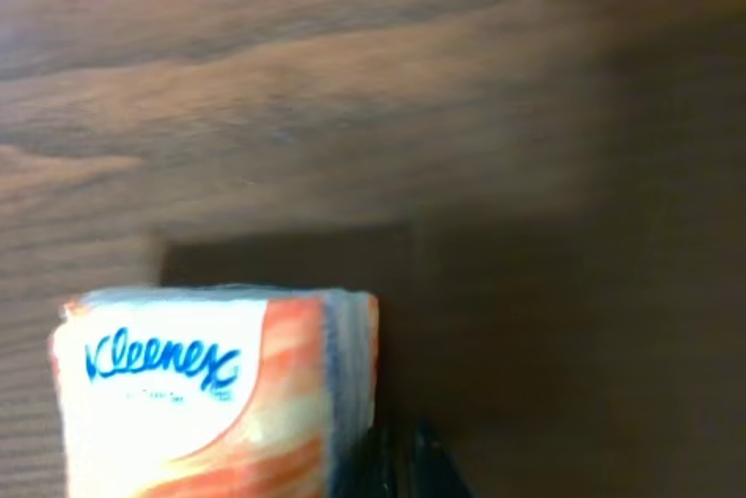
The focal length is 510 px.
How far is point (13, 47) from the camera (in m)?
0.12
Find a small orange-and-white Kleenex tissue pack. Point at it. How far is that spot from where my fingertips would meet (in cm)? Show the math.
Where the fingertips would meet: at (386, 467), depth ≈ 9.5 cm
Small orange-and-white Kleenex tissue pack: at (215, 377), depth ≈ 7.5 cm
Forward = object depth − fingertip depth = 7.5 − 9.5 = -2.0 cm
Right of the fingertips ≈ -2.5 cm
Down from the fingertips ≈ -2.0 cm
Straight-line distance = √(forward² + right² + down²) = √((-2.0)² + (-2.5)² + (-2.0)²) = 3.8 cm
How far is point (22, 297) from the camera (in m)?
0.12
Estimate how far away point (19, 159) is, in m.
0.12
